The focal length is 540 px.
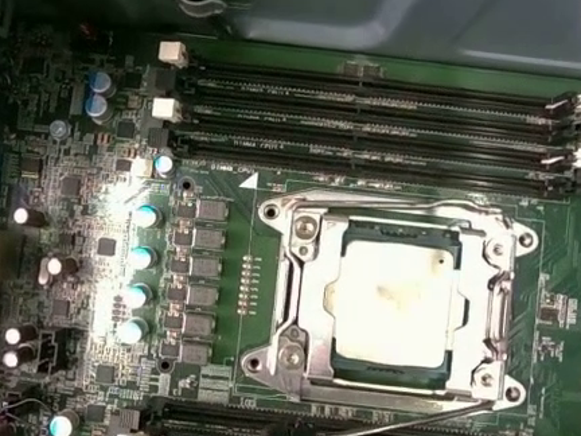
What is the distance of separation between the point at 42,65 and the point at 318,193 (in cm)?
11.5

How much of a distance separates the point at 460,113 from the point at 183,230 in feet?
0.36

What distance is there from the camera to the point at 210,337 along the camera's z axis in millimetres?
192

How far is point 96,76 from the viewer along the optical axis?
0.618ft

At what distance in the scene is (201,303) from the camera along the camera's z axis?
0.613ft

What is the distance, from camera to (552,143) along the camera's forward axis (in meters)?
0.20

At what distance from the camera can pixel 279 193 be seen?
19.8 centimetres

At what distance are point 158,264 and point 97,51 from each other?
84 mm

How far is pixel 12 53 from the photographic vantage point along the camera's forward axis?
0.634ft

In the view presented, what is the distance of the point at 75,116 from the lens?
0.19 metres

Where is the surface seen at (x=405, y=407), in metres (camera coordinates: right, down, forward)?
(0.041, 0.068, 0.194)

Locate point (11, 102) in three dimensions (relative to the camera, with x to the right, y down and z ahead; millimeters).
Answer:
(-105, -43, 192)

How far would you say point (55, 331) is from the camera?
7.06 inches

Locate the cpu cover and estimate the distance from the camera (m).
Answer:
(285, 295), 0.192 m

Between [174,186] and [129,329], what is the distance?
54mm

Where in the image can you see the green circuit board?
[223,323]
